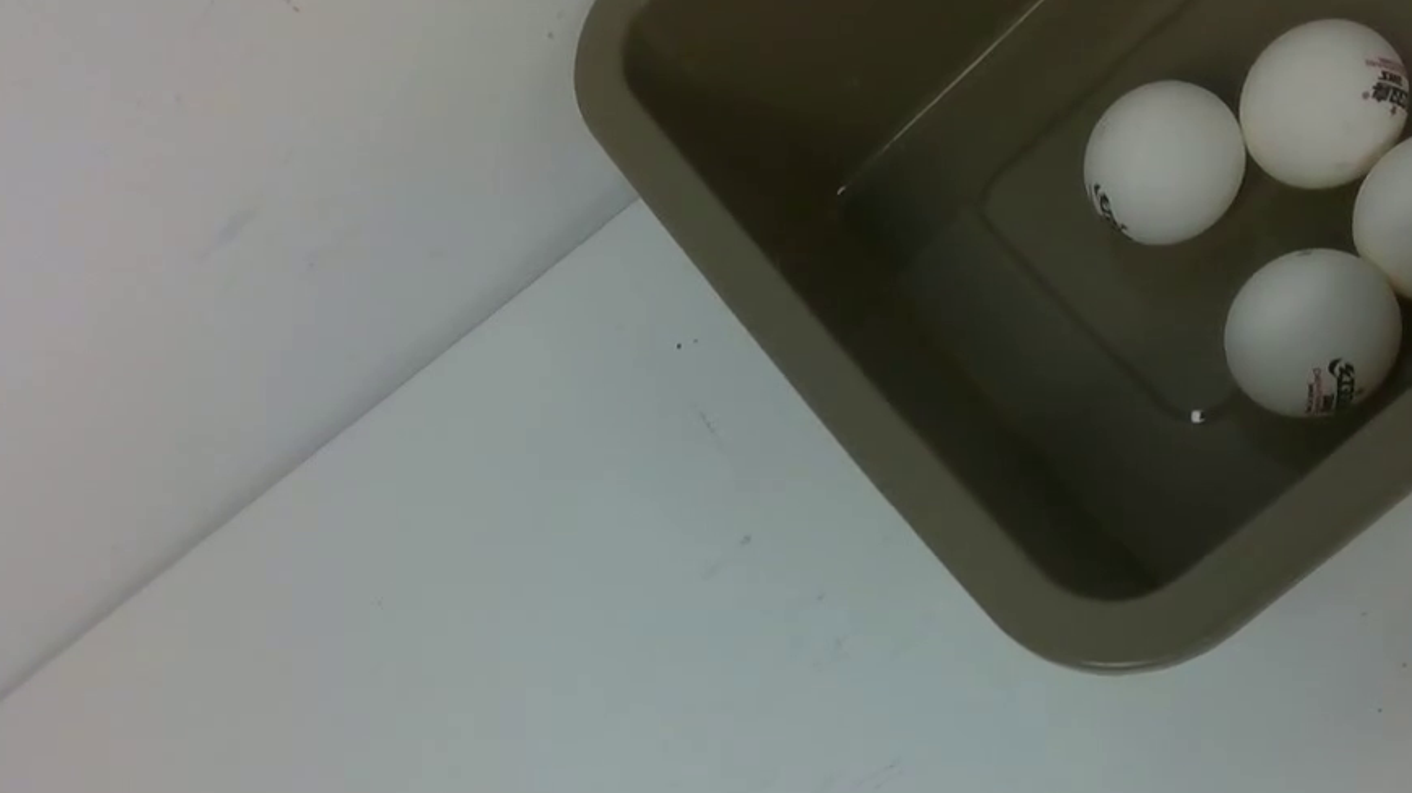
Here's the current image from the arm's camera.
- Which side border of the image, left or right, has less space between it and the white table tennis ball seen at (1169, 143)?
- Right
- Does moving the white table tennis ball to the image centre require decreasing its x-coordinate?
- Yes
